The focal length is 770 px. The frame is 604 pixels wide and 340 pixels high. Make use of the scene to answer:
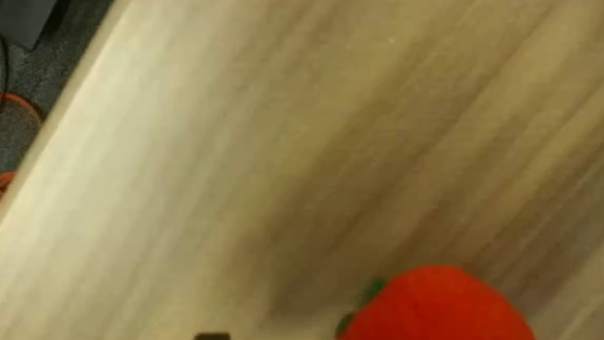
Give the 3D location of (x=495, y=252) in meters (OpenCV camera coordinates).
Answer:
(0.045, 0.019, 0.179)

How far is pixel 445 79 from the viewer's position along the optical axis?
168 mm

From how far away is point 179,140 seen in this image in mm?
172

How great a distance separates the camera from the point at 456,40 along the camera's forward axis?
166 millimetres

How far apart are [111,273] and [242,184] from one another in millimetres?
38

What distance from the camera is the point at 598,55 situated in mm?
167

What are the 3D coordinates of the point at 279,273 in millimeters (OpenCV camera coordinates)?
(-5, 25, 180)

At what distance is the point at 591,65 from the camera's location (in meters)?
0.17

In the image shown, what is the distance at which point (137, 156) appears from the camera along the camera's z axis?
0.17 metres

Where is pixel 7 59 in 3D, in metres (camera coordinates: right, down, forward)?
(-0.480, -0.178, 1.277)

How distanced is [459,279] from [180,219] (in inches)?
2.53

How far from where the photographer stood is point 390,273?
0.18 m

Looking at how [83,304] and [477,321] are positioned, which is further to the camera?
[83,304]

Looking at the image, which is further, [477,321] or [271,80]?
[271,80]

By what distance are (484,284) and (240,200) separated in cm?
5.7

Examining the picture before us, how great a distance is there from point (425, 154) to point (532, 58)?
0.03 meters

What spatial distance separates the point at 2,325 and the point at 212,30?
8.8 centimetres

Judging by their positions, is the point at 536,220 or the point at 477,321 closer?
the point at 477,321

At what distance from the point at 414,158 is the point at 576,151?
0.116 ft

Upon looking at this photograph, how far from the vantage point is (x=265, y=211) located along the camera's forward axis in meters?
0.18

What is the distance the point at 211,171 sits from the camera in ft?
0.57
